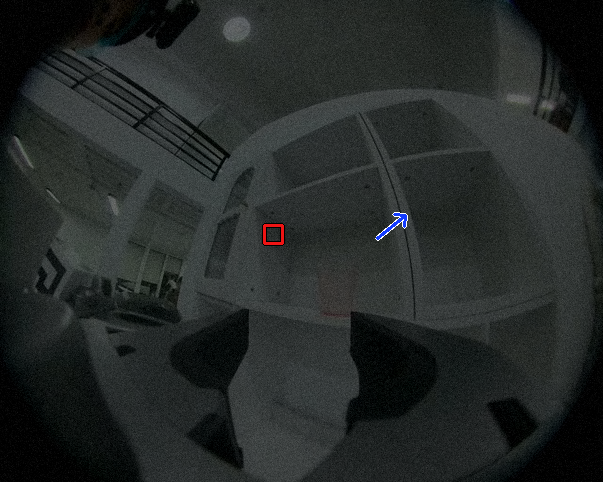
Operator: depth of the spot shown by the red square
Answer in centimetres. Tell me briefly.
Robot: It's about 53.5 cm away.
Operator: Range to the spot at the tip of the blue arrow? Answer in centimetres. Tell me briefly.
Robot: It's about 20.9 cm away.
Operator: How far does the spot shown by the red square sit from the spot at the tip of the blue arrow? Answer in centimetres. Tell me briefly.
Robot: About 43.0 cm, straight-line.
